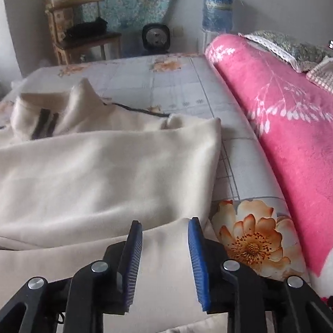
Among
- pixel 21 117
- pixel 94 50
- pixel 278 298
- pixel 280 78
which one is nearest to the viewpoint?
pixel 278 298

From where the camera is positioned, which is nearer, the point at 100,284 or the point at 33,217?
the point at 100,284

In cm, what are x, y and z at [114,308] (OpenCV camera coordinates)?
(-1.8, 5.0, 6.2)

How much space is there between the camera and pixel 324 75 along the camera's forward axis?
434 millimetres

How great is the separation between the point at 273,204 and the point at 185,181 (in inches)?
3.84

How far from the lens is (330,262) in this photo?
0.147 meters

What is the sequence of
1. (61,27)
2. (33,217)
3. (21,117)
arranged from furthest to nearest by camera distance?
(61,27)
(21,117)
(33,217)

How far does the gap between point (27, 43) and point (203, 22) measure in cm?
150.3

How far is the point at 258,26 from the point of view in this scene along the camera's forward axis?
61.92 inches

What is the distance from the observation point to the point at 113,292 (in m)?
0.067

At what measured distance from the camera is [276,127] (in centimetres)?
29.9

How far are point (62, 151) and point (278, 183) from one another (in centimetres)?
27.9

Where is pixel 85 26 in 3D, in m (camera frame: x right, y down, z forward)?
(-0.548, -0.972, 1.167)

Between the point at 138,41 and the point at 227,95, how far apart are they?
1657 millimetres

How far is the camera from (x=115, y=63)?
1.845 feet

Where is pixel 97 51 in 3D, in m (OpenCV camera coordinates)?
(-0.626, -1.058, 1.682)

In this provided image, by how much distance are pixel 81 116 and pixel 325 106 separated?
46.9 centimetres

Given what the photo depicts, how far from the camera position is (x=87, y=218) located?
18.2 cm

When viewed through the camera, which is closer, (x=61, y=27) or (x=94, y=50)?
(x=61, y=27)

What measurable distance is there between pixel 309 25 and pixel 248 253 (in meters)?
2.433

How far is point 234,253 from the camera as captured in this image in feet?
0.574

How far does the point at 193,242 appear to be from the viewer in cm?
10.1

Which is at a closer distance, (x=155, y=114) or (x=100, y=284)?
(x=100, y=284)
